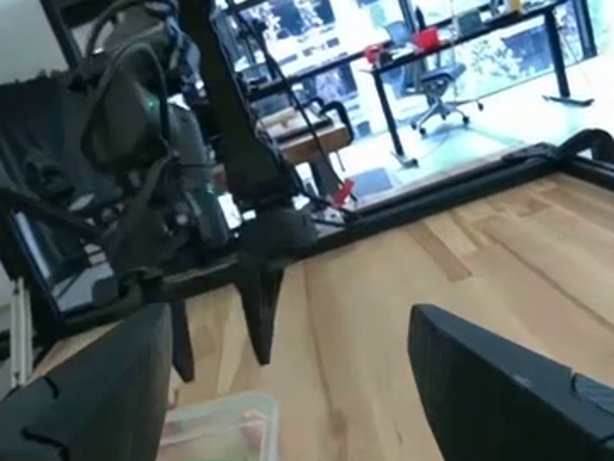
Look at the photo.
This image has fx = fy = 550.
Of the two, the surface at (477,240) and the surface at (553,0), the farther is the surface at (553,0).
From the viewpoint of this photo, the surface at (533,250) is 553 millimetres away.
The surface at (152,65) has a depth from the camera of 357 millimetres.
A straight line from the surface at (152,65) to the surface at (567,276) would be 379 millimetres long.
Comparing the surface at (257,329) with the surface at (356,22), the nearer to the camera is the surface at (257,329).
